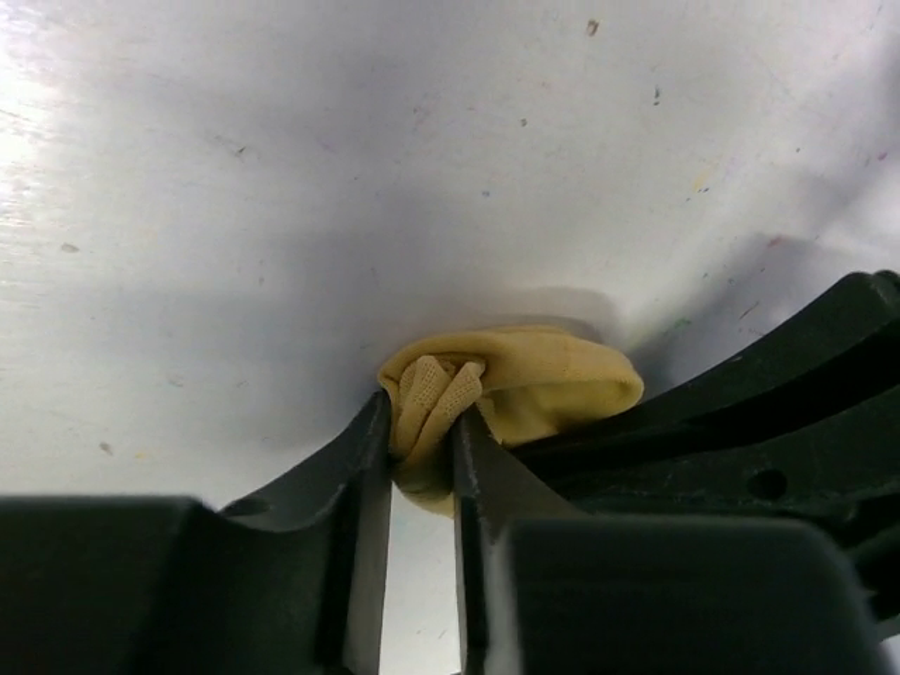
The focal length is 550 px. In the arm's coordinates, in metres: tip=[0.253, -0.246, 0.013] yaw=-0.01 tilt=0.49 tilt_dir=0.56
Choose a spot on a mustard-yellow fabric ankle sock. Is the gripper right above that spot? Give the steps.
Mustard-yellow fabric ankle sock: pixel (539, 380)
Spot straight below the gripper: (416, 389)
Gap right in the picture ≈ 0.027 m
Gap up in the picture ≈ 0.010 m
Picture right, in the arm's axes = (cos(yaw), sin(yaw)) = (cos(-0.01), sin(-0.01)) = (1.000, -0.010)
Picture up, in the arm's axes = (-sin(yaw), cos(yaw)) = (0.010, 1.000)
Move = gap right · picture right + gap up · picture up = 0.027 · (1.000, -0.010) + 0.010 · (0.010, 1.000) = (0.027, 0.010) m
New position = tip + move = (0.253, -0.246) + (0.027, 0.010) = (0.280, -0.236) m
Distance to move = √(0.027² + 0.010²) = 0.029 m
Lined up (within 0.02 m)? 0.029 ≥ 0.02, so no
